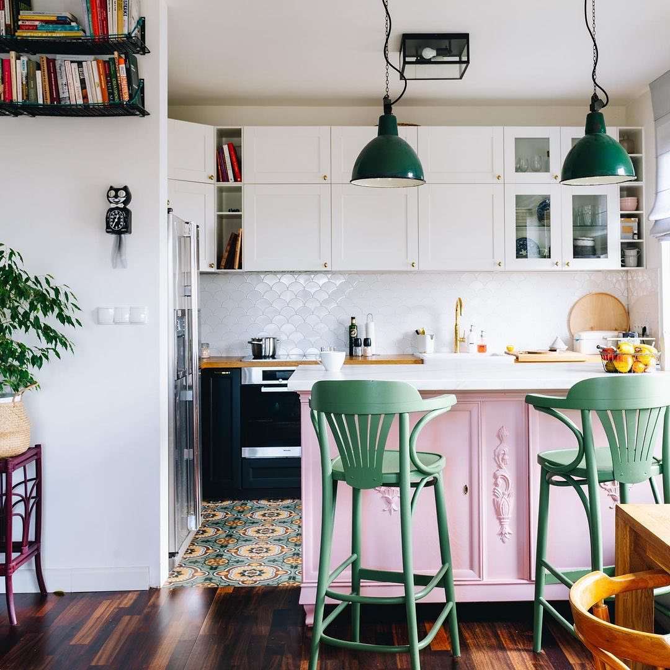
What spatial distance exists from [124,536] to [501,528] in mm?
1671

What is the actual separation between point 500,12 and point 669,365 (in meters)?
2.55

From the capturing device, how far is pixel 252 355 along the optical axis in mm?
4531

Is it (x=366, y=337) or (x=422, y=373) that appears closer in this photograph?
(x=422, y=373)

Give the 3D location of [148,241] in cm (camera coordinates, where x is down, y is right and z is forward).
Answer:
(-43, -85, 286)

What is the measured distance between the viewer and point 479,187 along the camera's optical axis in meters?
4.46

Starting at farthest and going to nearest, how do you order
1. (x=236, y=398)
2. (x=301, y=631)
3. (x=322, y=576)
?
(x=236, y=398) > (x=301, y=631) > (x=322, y=576)

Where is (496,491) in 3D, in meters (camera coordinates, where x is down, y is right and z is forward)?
(0.62, 0.64, 2.49)

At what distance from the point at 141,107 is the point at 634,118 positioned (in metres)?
3.68

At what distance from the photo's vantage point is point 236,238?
14.5 feet

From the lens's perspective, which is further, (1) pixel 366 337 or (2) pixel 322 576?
(1) pixel 366 337

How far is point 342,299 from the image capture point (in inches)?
188

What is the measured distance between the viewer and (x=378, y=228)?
4.45 metres

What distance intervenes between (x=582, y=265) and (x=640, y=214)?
2.00ft

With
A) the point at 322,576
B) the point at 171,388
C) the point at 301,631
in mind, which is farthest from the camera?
the point at 171,388

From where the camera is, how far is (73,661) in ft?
7.18

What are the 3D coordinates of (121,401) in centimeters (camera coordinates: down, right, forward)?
(30, -98, 287)

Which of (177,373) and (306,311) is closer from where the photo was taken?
(177,373)

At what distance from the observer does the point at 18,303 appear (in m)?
2.65

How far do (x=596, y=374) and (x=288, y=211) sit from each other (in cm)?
252

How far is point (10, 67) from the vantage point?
2721 millimetres

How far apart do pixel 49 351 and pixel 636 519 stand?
249 cm

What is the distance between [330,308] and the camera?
4.77m
